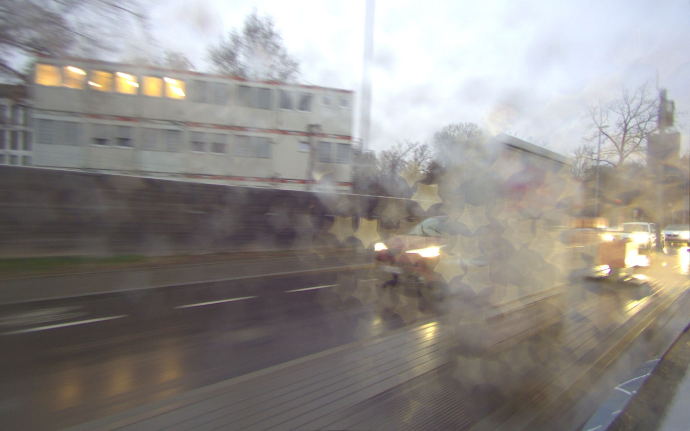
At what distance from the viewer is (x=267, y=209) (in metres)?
11.9

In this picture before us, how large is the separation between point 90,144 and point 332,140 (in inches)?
520

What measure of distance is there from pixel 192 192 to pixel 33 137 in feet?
46.8

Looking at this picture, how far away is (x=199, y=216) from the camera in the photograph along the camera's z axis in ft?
34.5

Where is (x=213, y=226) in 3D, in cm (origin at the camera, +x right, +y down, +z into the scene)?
(-382, 44, 1076)

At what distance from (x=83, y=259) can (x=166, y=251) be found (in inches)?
75.6

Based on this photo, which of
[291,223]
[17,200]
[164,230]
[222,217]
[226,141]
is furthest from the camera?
[226,141]

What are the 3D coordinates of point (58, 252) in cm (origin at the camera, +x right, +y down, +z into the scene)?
(-660, 93, 835)

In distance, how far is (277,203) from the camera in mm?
12185

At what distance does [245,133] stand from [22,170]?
1345 centimetres

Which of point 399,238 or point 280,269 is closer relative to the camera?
point 399,238

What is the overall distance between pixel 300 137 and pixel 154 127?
8.06 metres

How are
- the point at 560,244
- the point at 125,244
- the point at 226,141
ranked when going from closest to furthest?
the point at 560,244 → the point at 125,244 → the point at 226,141

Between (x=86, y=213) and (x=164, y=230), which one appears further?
(x=164, y=230)

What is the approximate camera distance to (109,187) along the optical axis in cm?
896

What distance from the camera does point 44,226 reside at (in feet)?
26.8

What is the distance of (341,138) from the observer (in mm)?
22178

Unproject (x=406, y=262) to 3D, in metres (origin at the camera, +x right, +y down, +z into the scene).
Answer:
(1.31, 0.98, 7.10)

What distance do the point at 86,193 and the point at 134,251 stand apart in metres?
1.77

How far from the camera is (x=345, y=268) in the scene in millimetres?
9703

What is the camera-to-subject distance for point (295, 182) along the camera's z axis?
21513 mm

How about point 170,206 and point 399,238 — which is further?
point 170,206

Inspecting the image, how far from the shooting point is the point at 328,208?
44.6 feet
